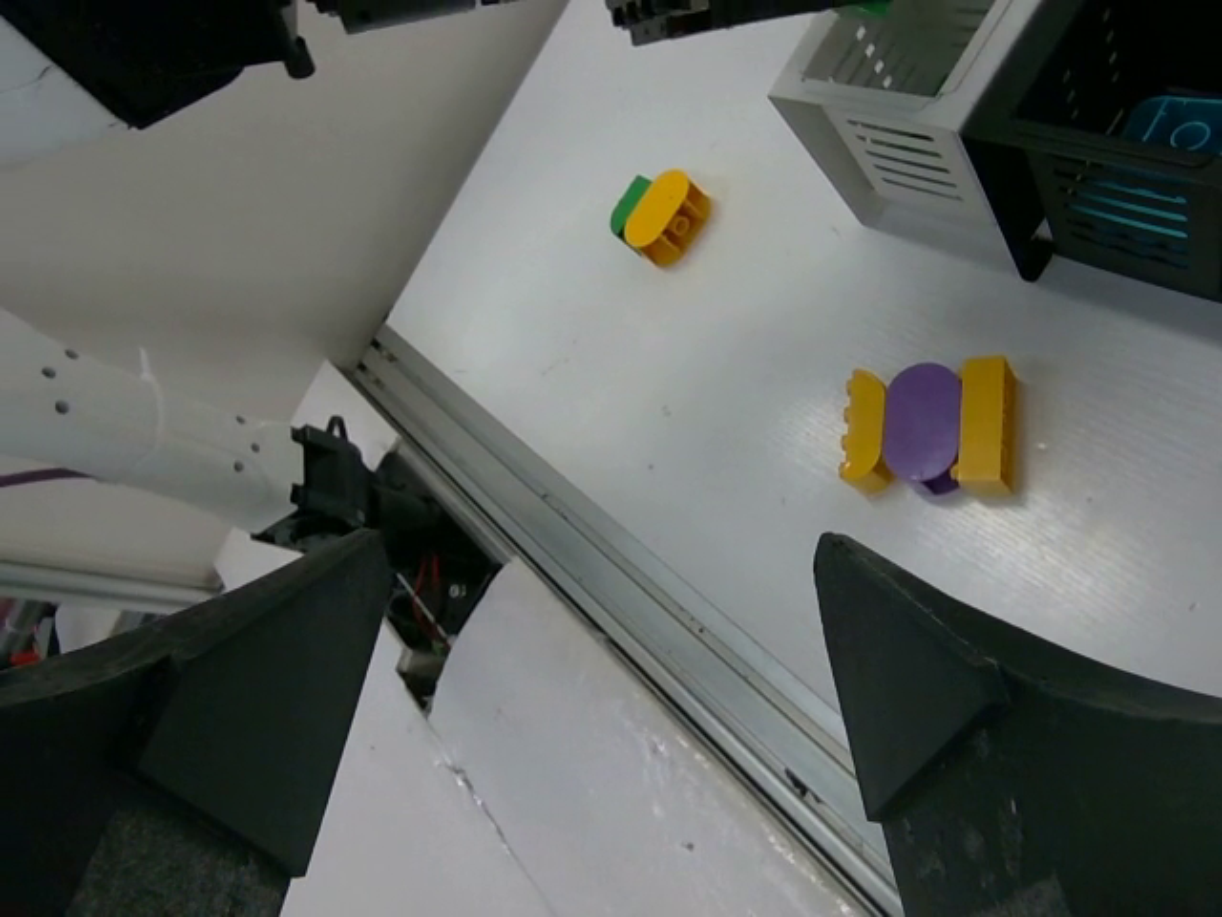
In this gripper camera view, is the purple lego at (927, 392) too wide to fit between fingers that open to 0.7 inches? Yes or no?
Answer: Yes.
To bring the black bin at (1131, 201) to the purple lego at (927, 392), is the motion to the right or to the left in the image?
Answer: Left.
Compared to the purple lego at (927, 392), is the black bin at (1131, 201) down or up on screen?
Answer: Up.
